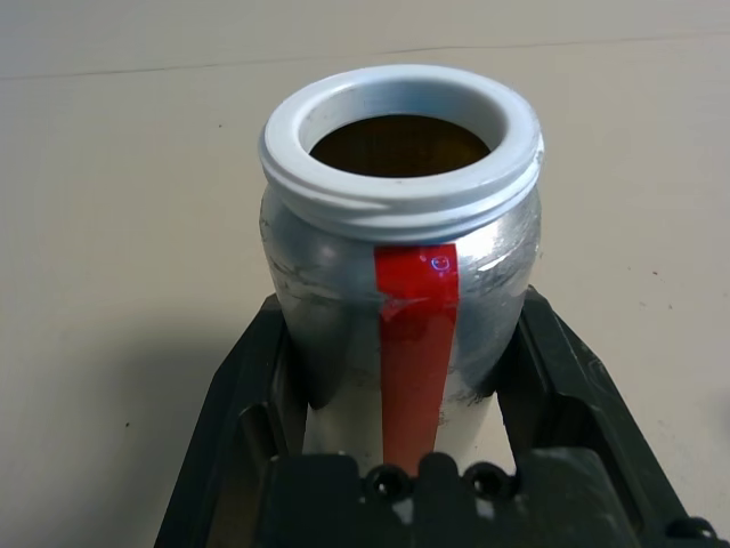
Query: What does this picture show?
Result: It shows an open, silvery container with a white rim and a red stripe, positioned between black gripper jaws over a beige surface.
Query: What's the length of the vector from the uncapped bottle at pixel (x=399, y=246) to the spot at pixel (x=496, y=364)? Report lengths in inches. Reply in plain English.
Result: Somewhere around 1.5 inches.
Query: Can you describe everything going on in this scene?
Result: A silvery metallic container with a thick white rim and an open top sits between the black jaws of a gripper. A strip of red tape runs down its front. Behind it is a plain beige surface with a few dark specks and a thin line across the top.
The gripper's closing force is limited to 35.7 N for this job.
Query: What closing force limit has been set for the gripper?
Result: 35.7 N
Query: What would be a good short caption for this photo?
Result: Open silver container between black gripper jaws
